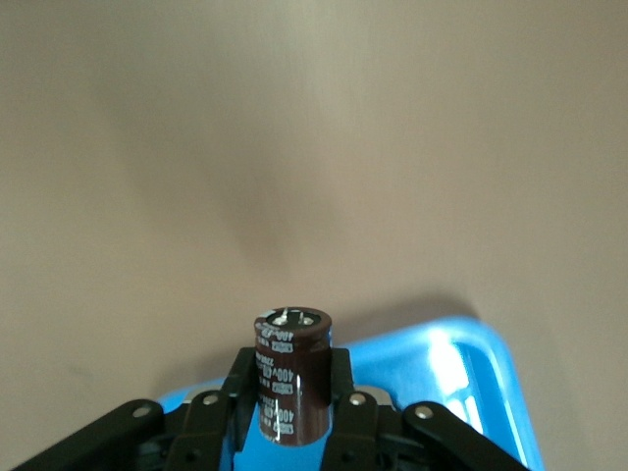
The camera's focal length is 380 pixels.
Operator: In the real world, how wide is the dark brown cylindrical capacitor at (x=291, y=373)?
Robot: 27 mm.
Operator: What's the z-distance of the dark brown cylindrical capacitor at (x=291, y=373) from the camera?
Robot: 135 mm.
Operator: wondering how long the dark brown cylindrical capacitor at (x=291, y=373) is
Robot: 51 mm.
